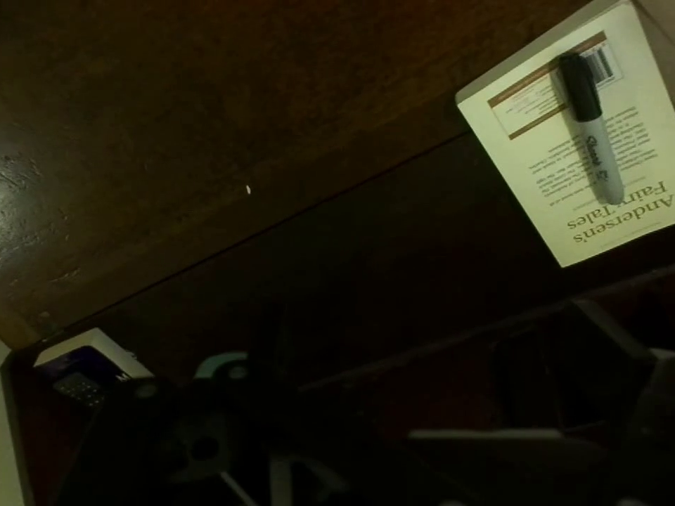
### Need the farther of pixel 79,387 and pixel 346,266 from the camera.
pixel 79,387

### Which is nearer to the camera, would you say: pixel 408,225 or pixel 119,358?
pixel 408,225

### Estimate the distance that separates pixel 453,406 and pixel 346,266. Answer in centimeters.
19.2 cm

